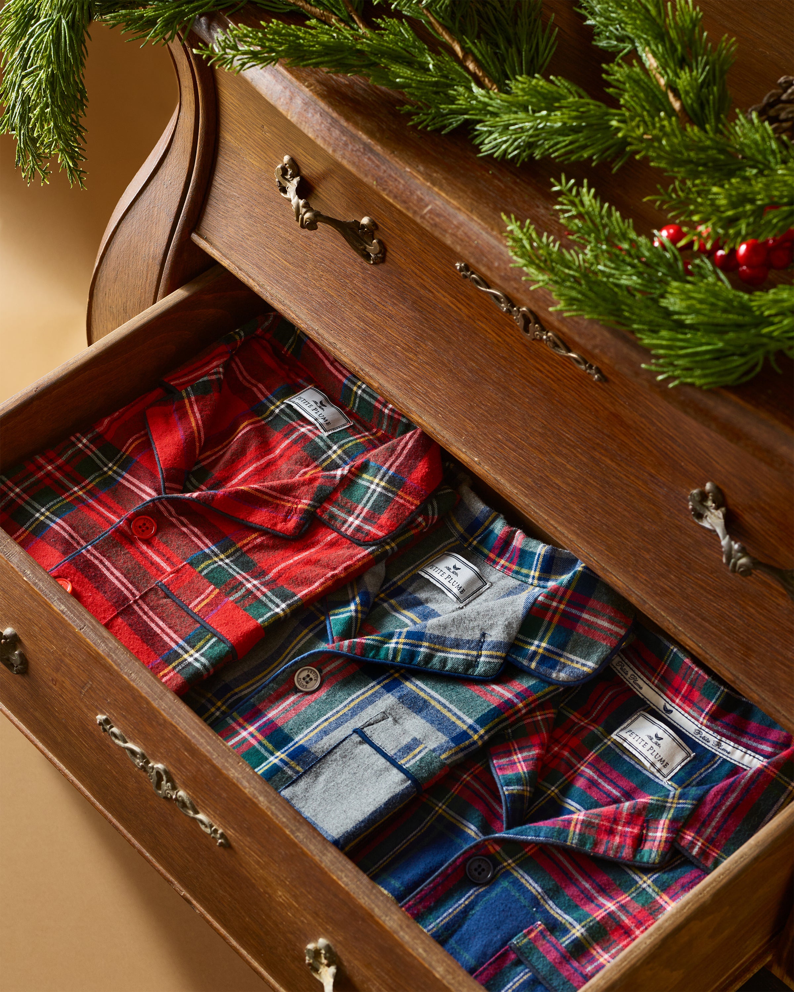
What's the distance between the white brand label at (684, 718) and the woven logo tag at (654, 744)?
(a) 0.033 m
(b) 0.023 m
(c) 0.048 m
a
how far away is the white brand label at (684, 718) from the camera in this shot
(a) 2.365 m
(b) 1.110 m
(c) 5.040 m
b
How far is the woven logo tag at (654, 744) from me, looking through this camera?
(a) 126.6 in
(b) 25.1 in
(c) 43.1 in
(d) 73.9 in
c
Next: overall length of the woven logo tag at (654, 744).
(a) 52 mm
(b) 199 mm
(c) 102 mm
a
